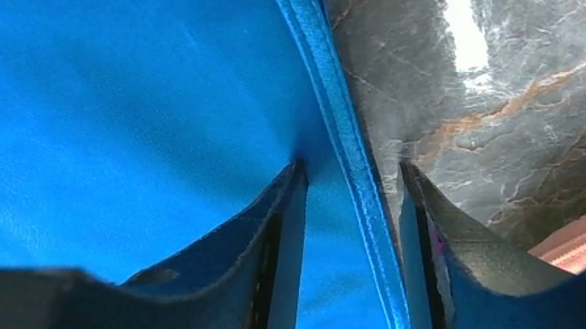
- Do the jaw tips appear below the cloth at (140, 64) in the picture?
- yes
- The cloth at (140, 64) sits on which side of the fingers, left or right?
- left
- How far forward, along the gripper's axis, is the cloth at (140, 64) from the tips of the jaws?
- roughly 1.0 centimetres
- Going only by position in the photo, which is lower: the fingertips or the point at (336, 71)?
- the fingertips
